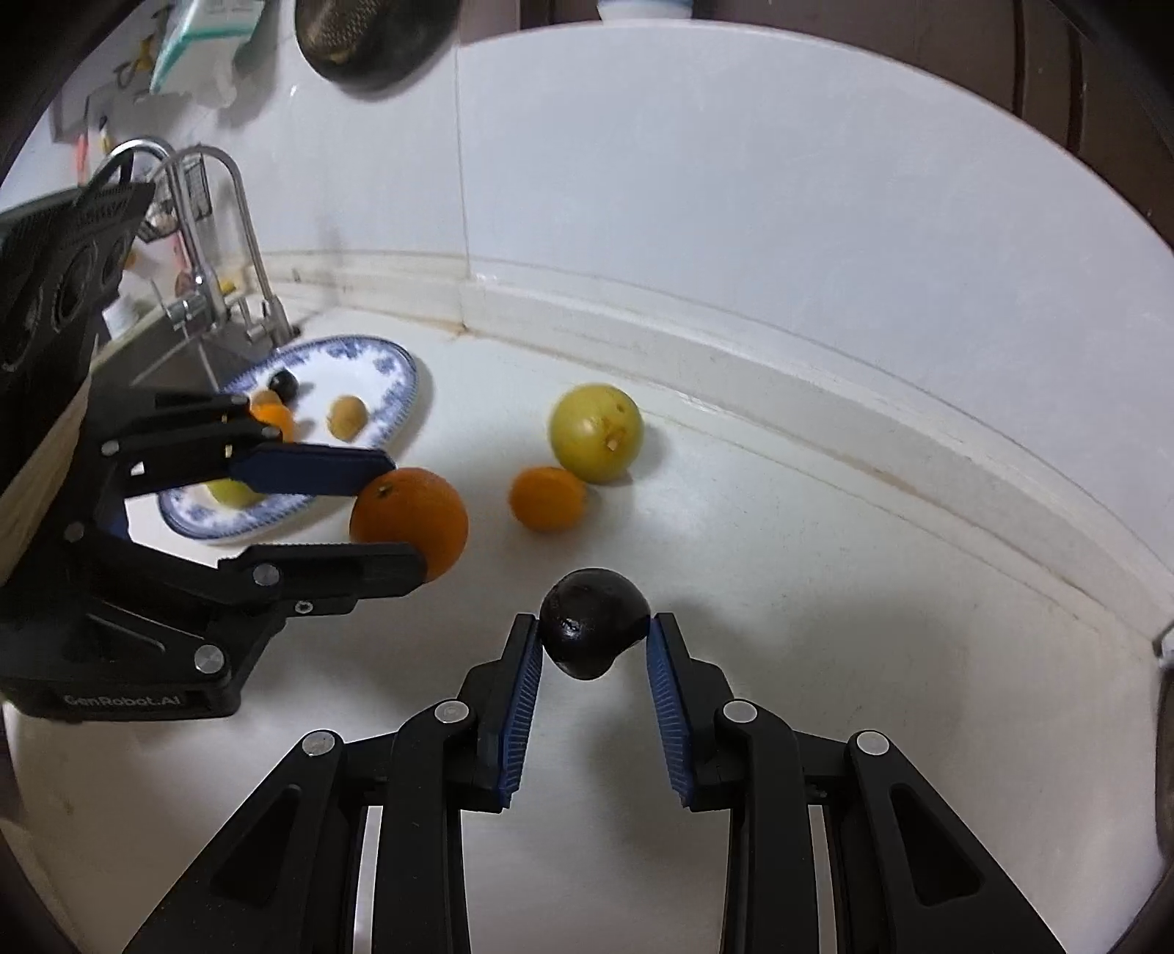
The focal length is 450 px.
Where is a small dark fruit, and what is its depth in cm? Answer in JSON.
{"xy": [593, 614], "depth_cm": 11.0}
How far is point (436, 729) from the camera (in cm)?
7.1
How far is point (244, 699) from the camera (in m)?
0.14
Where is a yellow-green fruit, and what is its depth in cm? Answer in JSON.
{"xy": [596, 428], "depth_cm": 20.6}
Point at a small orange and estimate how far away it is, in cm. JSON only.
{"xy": [409, 505], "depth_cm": 13.2}
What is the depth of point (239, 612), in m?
0.08
